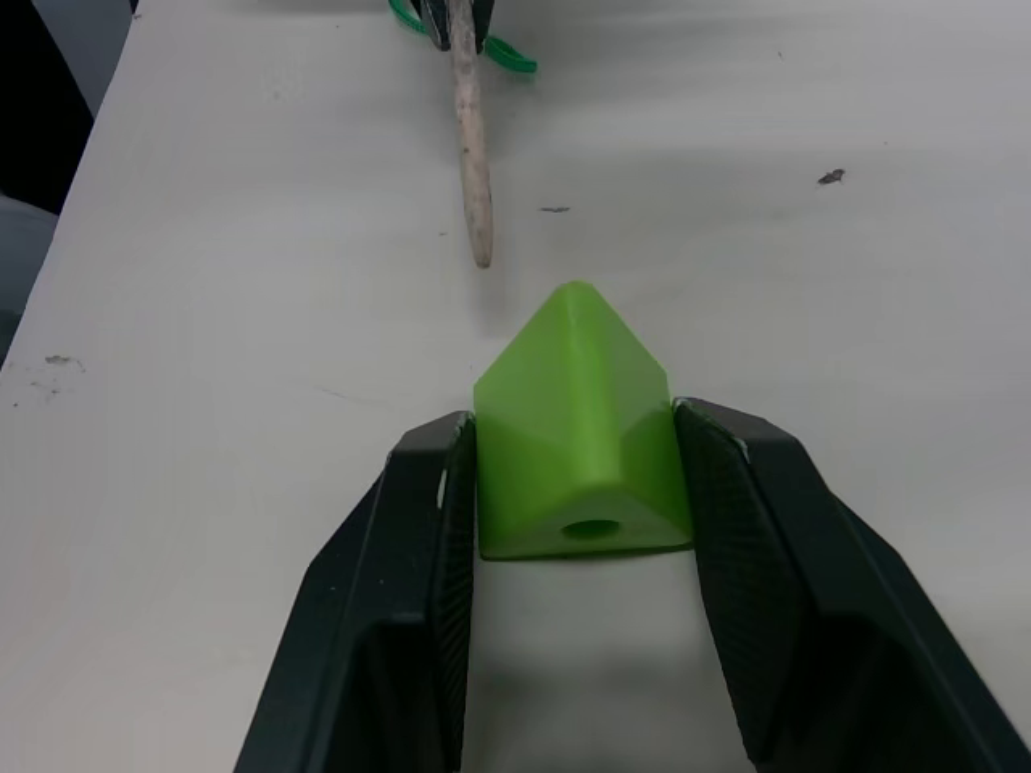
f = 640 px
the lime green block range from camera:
7.8 cm
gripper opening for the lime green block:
2.9 cm
